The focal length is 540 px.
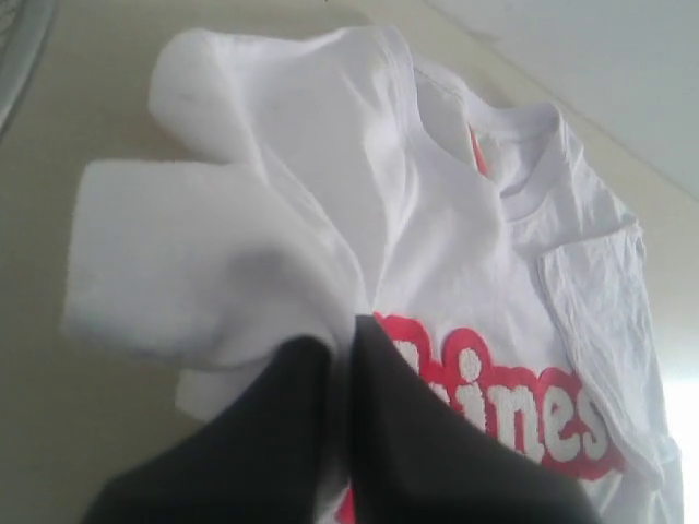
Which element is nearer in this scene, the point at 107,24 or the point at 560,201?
the point at 107,24

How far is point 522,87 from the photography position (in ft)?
1.39

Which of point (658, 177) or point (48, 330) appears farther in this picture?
point (658, 177)

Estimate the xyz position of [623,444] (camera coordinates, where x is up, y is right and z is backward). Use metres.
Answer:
(-0.137, 0.182, -0.359)

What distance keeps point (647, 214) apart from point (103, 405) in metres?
0.54

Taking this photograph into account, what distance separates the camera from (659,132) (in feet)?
1.72

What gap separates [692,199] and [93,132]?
0.69 metres

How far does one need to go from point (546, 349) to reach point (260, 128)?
232 millimetres

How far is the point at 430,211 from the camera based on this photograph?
0.961 feet

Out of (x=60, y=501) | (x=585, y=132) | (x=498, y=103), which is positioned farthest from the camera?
(x=585, y=132)

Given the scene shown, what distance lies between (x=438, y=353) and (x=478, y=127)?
0.513ft

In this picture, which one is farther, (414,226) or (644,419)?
(644,419)

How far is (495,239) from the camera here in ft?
1.04

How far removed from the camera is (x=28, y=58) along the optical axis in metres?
0.18

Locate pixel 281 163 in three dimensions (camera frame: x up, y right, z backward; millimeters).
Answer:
(32, -28, -228)

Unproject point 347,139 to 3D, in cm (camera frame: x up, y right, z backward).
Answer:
(4.5, 0.0, -24.8)

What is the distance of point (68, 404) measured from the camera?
165mm

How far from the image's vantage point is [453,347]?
28.5 centimetres

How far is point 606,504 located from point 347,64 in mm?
314

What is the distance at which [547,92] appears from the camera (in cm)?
45.4

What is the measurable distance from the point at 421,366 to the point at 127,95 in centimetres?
17.7

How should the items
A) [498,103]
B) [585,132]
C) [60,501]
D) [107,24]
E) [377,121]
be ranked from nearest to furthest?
[60,501]
[107,24]
[377,121]
[498,103]
[585,132]

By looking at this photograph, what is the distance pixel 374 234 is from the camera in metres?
0.24
